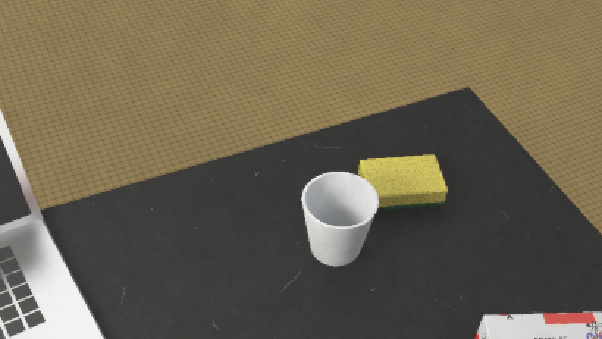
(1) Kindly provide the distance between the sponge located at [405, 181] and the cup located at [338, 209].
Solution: about 0.098 m
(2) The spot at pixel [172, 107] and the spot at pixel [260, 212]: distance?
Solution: about 1.496 m
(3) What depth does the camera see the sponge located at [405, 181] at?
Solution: about 0.919 m
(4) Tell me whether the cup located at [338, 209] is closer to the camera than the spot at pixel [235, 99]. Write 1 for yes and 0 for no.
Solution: 1
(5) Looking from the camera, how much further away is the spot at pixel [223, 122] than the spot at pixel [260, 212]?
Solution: about 1.403 m
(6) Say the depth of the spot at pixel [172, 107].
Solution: about 2.355 m
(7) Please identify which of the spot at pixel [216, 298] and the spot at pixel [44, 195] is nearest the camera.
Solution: the spot at pixel [216, 298]
